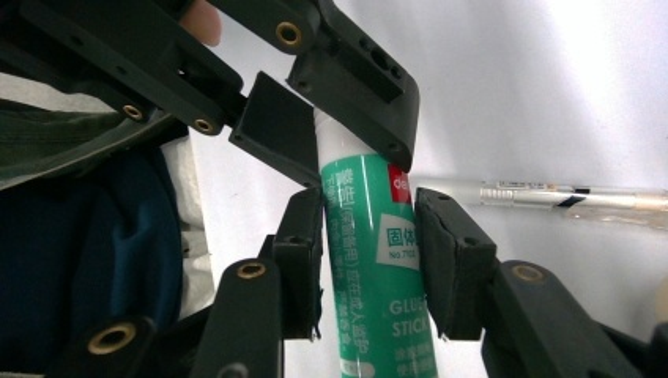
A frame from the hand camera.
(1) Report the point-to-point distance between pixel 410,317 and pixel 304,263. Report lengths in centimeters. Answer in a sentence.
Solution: The actual distance between pixel 410,317 and pixel 304,263 is close to 2.6 cm.
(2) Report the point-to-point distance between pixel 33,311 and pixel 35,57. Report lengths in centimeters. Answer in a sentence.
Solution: The actual distance between pixel 33,311 and pixel 35,57 is close to 35.2 cm.
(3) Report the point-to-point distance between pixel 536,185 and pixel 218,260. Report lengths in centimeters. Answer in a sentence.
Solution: The actual distance between pixel 536,185 and pixel 218,260 is close to 19.5 cm.
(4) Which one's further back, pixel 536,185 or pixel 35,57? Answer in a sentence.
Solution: Of the two, pixel 536,185 and pixel 35,57, the farther is pixel 536,185.
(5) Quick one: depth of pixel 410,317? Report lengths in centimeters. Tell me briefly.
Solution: The camera's distance to pixel 410,317 comes out to 6.9 cm.
